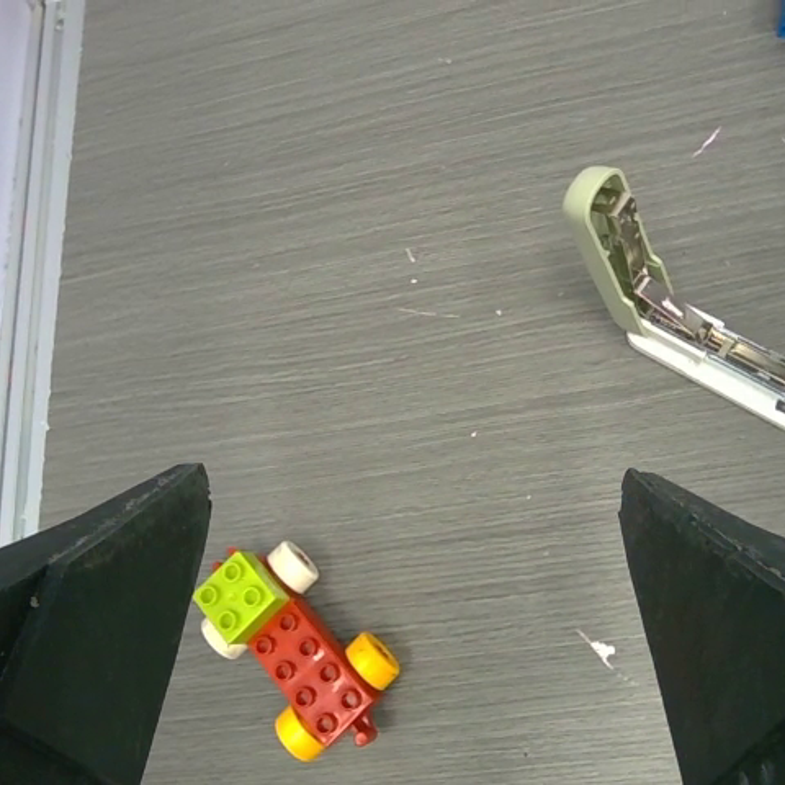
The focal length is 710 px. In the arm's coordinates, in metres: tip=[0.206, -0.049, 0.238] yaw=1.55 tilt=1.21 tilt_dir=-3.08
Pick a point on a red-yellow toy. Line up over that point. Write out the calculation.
Red-yellow toy: at (331, 677)
Where the gripper would land: (504, 574)
Error right in the picture: about -0.082 m
Error up in the picture: about -0.050 m
Picture right, in the arm's axes = (cos(yaw), sin(yaw)) = (cos(1.55), sin(1.55)) = (0.021, 1.000)
Picture up, in the arm's axes = (-sin(yaw), cos(yaw)) = (-1.000, 0.021)
Move = error right * picture right + error up * picture up = -0.082 * (0.021, 1.000) + (-0.050) * (-1.000, 0.021) = (0.048, -0.083) m
New position = tip + move = (0.206, -0.049) + (0.048, -0.083) = (0.254, -0.132) m
Length of the move = sqrt(0.048^2 + (-0.083)^2) = 0.096 m
Lined up to begin with (within 0.02 m)? 0.096 >= 0.02, so no
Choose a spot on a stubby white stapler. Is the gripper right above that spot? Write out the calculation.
Stubby white stapler: at (672, 331)
Where the gripper would land: (504, 574)
Error right in the picture: about 0.091 m
Error up in the picture: about 0.114 m
Picture right, in the arm's axes = (cos(yaw), sin(yaw)) = (cos(1.55), sin(1.55)) = (0.021, 1.000)
Picture up, in the arm's axes = (-sin(yaw), cos(yaw)) = (-1.000, 0.021)
Move = error right * picture right + error up * picture up = 0.091 * (0.021, 1.000) + 0.114 * (-1.000, 0.021) = (-0.112, 0.093) m
New position = tip + move = (0.206, -0.049) + (-0.112, 0.093) = (0.094, 0.044) m
Length of the move = sqrt((-0.112)^2 + 0.093^2) = 0.146 m
Lined up (within 0.02 m)? 0.146 >= 0.02, so no
